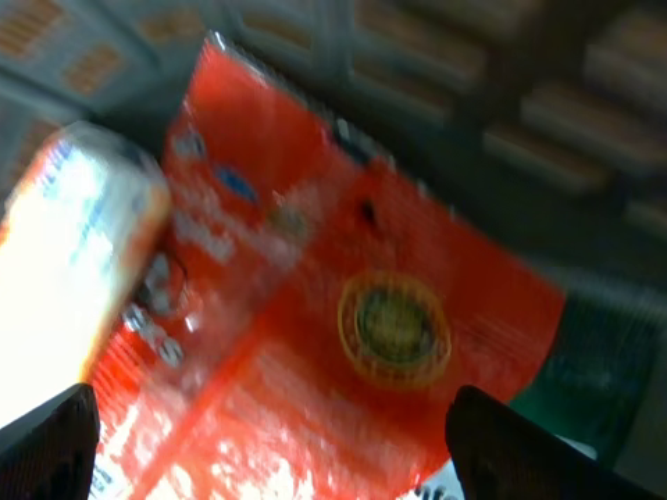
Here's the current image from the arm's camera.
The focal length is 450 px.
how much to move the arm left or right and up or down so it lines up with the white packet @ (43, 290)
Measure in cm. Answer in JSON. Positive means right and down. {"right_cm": -4.8, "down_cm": -2.1}
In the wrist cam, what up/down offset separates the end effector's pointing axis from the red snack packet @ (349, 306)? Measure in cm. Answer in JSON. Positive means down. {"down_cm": -1.1}
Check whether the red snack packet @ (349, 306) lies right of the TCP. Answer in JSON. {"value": true}
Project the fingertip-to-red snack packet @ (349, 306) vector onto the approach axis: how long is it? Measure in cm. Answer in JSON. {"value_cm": 2.3}
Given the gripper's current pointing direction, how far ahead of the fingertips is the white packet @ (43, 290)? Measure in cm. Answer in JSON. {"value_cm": 1.3}
